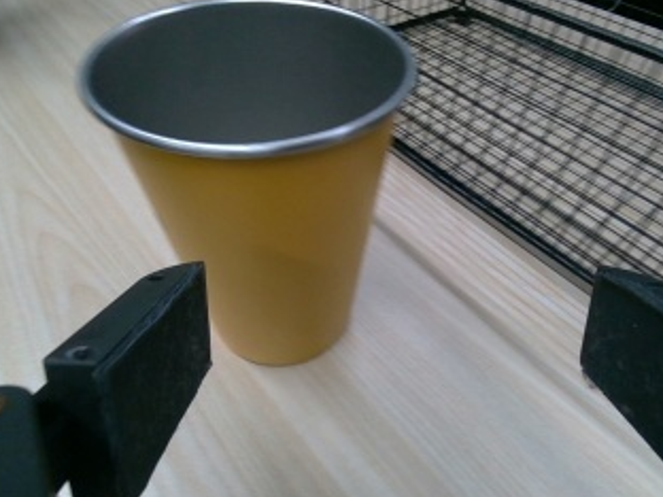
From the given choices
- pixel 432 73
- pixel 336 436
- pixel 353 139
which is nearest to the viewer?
pixel 353 139

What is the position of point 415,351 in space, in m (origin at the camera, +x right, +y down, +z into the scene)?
(0.035, 0.043, 0.193)

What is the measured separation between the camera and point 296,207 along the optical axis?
114mm

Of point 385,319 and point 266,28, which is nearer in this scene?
point 266,28

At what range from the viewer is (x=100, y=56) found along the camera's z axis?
0.126 m

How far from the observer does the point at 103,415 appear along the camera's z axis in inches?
2.42

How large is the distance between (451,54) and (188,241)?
0.321m

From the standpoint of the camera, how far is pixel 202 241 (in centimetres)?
12.6

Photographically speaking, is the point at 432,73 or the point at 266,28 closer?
the point at 266,28

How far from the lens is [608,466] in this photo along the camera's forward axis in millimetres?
162

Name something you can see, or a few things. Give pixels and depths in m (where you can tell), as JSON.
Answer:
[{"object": "basket", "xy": [623, 143]}, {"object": "cup", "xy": [251, 175], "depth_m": 0.102}]

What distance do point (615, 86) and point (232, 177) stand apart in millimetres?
358

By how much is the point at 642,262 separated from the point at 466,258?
89 millimetres

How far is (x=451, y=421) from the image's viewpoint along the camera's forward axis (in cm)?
17.3

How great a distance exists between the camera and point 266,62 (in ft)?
0.538

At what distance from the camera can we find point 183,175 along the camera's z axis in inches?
4.11

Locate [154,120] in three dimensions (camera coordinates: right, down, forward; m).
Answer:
(-0.057, -0.041, 0.150)

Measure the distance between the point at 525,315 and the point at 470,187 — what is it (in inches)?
3.07
